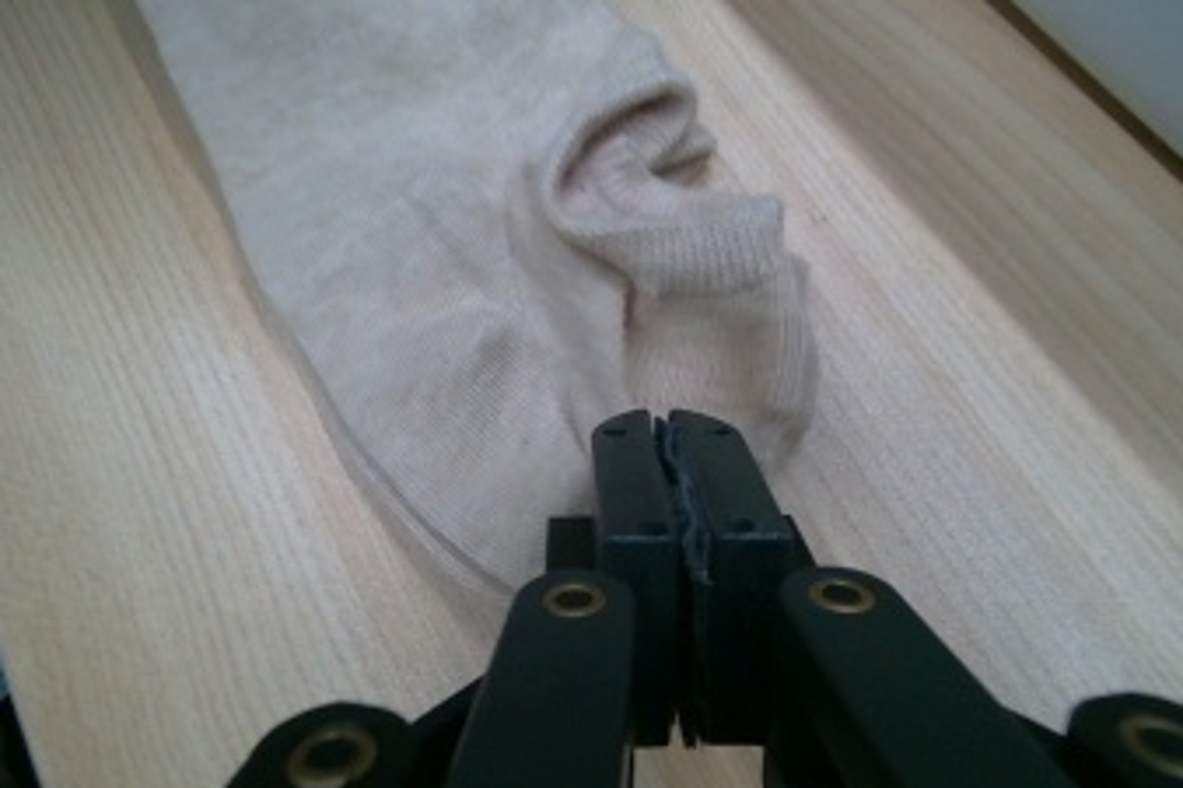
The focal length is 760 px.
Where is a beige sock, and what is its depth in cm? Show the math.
Location: (519, 288)
Endpoints: (280, 316), (691, 121)
Size in the image = √((691 - 280)² + (316 - 121)²) = 455 px
Actual size ≈ 8.2 cm
Depth = focal length · actual size / size in the image = 760 · 8.2 / 455 = 13.7 cm
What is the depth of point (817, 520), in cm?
12.4
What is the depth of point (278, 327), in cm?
13.8
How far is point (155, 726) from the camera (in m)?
0.117
